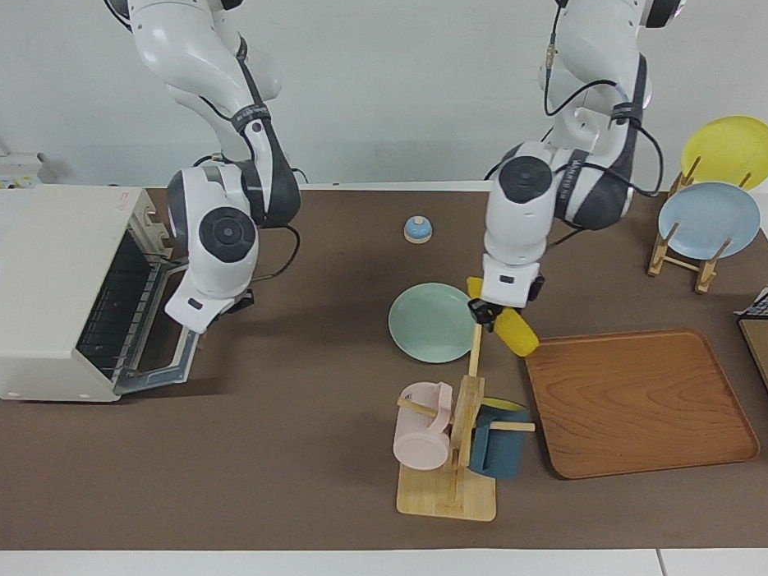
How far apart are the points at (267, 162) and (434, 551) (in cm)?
63.8
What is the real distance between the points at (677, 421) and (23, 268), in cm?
115.0
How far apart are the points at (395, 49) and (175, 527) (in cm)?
142.8
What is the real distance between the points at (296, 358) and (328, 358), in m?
0.062
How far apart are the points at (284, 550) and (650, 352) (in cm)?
75.1
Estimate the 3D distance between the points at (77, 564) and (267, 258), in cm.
62.5
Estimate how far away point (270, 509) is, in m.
0.817
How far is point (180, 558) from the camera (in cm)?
77.1
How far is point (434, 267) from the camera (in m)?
1.106
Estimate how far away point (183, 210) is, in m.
0.659
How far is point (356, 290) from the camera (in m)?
1.071
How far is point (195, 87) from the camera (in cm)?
72.3
